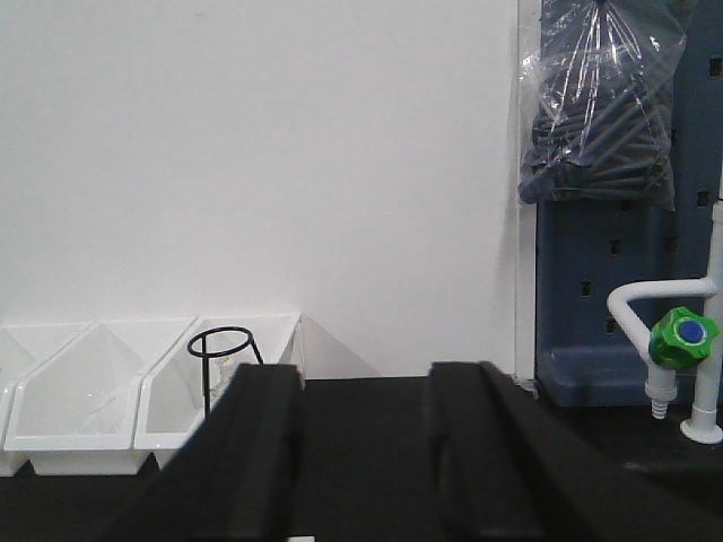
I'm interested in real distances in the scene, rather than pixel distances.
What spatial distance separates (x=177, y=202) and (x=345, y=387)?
1.185 ft

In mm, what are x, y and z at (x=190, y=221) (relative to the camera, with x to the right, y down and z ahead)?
(-245, -46, 800)

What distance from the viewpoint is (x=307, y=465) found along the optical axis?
0.663m

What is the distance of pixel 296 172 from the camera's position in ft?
2.519

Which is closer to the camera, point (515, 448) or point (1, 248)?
point (515, 448)

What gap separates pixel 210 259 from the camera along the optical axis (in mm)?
814

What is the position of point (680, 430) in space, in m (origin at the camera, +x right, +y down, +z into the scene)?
(0.378, 0.210, 0.665)

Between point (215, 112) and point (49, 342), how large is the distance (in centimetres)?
44.4

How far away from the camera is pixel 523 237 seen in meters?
0.757

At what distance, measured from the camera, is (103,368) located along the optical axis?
822mm

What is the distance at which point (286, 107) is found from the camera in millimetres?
745

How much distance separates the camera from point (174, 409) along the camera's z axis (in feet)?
2.353

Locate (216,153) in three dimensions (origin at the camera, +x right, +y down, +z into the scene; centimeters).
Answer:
(-20.0, -13.9, 76.9)

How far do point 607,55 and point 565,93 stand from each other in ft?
0.202

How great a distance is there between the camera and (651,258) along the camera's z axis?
734 mm

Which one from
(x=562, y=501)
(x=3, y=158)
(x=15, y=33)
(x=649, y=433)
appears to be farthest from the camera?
(x=3, y=158)

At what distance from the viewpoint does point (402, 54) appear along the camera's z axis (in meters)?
0.717

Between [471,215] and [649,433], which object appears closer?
[649,433]

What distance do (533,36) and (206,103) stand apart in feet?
1.404

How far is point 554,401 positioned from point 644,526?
2.360 ft

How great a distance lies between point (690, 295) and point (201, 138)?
2.066 ft

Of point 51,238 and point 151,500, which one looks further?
point 51,238

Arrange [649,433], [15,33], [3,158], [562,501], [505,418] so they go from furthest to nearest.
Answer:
[3,158] > [15,33] > [649,433] > [505,418] > [562,501]
